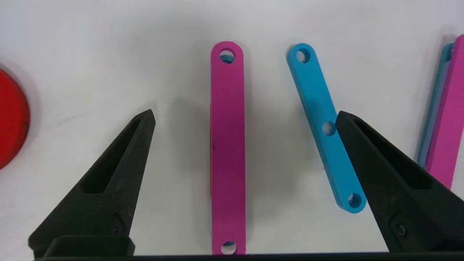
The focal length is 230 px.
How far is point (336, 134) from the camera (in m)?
0.154
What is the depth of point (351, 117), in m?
0.111
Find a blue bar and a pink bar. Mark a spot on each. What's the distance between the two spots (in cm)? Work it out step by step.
Blue bar: pixel (318, 105), depth ≈ 15.5 cm
Pink bar: pixel (228, 145), depth ≈ 13.7 cm
Difference in the image plane ≈ 6.5 cm
Depth difference = 15.5 - 13.7 = 1.8 cm
Total distance = sqrt(difference in the image plane^2 + depth difference^2) = sqrt(6.5^2 + 1.8^2) = 6.7 cm
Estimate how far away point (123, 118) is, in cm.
13.9
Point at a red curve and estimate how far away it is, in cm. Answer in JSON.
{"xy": [12, 120], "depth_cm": 12.4}
